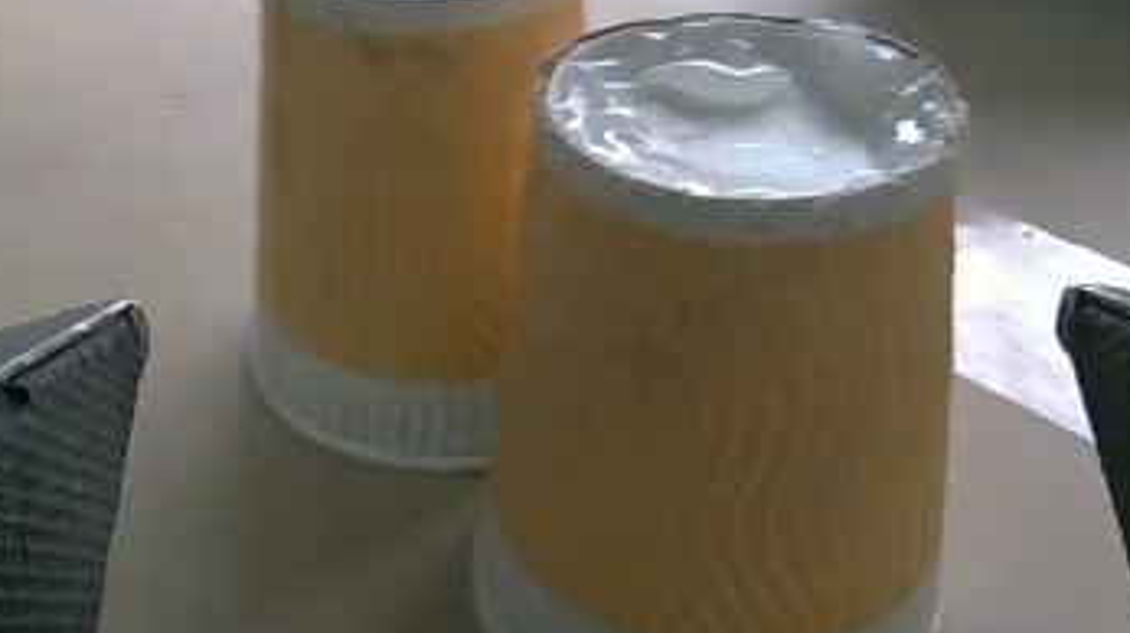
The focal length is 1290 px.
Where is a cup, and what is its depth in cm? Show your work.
Location: (707, 562)
Opposite edges: (503, 375), (949, 405)
Size in the image = sqrt((949 - 503)^2 + (405 - 375)^2) = 447 px
Physical size: about 5.7 cm
Distance = focal length * physical size / size in the image = 1290 * 5.7 / 447 = 16.4 cm
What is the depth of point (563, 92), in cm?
16.0
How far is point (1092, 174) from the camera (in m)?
0.29
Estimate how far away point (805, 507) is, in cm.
15.6
